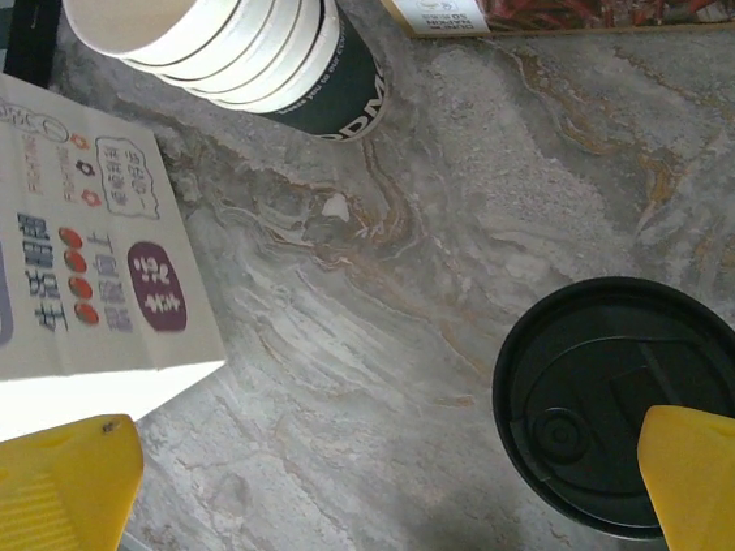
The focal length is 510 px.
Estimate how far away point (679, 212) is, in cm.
27.1
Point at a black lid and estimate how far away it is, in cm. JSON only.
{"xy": [605, 386], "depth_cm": 16.8}
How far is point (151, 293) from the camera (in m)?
0.339
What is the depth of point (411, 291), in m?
0.326
